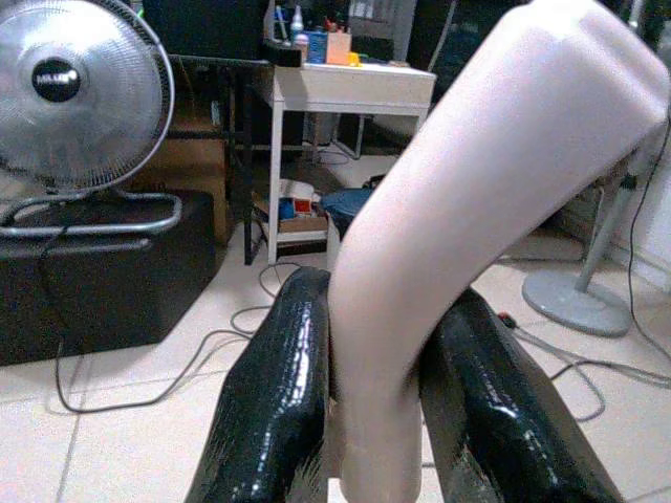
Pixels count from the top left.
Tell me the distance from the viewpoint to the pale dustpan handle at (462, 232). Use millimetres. 63 mm
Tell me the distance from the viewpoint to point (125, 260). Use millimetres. 936 mm
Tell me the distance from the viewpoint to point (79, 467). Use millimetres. 787 mm
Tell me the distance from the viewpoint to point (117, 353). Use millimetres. 1024 mm
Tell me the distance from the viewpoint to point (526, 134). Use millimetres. 59 mm
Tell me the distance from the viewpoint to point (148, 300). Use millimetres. 1000 mm
